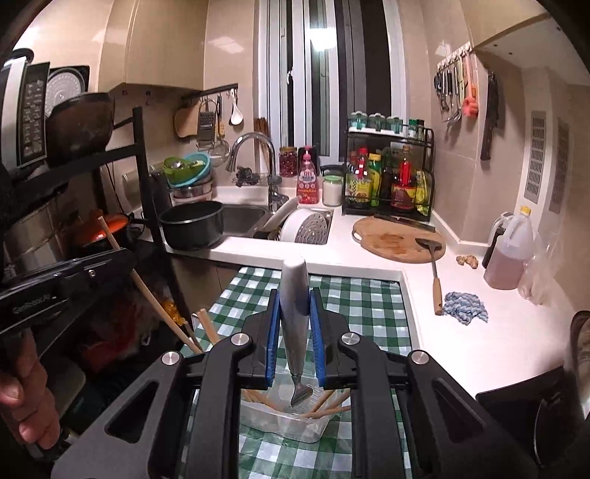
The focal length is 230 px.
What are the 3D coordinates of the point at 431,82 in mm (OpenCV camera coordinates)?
(634, -734, 727)

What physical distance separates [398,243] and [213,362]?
71.6 centimetres

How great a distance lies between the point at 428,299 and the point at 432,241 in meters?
0.26

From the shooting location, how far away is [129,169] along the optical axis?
85.2 centimetres

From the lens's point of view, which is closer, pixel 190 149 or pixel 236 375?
pixel 236 375

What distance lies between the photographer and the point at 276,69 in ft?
3.26

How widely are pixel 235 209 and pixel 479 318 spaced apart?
107.6cm

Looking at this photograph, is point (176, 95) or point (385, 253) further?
point (176, 95)

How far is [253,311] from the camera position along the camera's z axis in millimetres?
524

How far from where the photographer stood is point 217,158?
1126 mm

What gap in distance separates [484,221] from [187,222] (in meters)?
0.92

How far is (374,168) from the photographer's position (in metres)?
0.90

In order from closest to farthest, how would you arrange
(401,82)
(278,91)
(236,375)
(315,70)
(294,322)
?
(236,375) → (294,322) → (401,82) → (315,70) → (278,91)

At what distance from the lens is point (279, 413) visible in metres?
0.19

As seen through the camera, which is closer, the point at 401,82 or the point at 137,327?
the point at 137,327

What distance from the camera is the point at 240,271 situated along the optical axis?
676 mm

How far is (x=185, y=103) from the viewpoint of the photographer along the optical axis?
1044 mm

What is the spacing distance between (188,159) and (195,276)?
71.3 cm

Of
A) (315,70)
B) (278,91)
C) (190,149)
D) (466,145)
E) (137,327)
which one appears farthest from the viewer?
(190,149)

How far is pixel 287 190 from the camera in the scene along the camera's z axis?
43.24 inches

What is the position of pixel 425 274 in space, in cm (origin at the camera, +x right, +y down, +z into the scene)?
(35.9, 9.7, 54.8)

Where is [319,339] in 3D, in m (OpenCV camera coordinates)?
(0.009, 0.039, 0.083)

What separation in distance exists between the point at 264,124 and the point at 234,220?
1.822 feet
